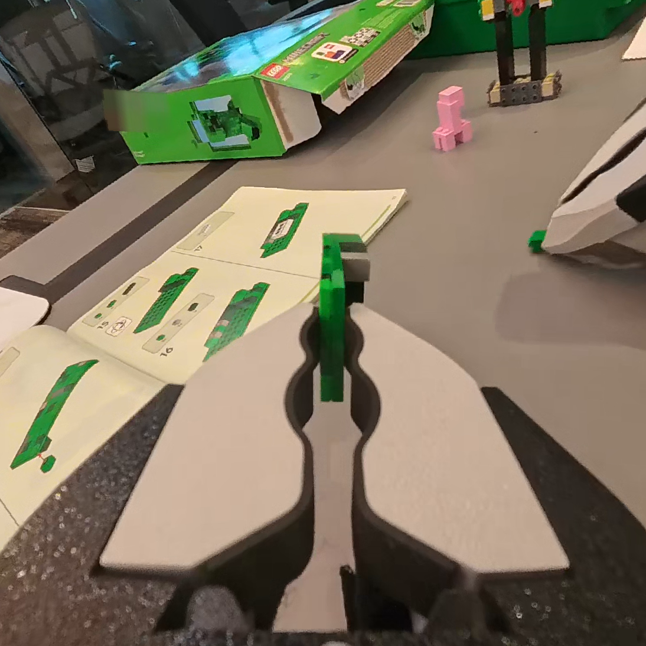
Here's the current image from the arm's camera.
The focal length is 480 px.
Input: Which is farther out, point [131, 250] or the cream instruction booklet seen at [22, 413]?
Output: point [131, 250]
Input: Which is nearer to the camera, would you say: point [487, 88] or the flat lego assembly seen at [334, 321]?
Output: flat lego assembly seen at [334, 321]
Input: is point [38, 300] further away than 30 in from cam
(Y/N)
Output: N
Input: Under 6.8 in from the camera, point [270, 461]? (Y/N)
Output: Y
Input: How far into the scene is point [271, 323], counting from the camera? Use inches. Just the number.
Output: 4.5
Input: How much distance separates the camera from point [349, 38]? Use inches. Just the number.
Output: 18.1
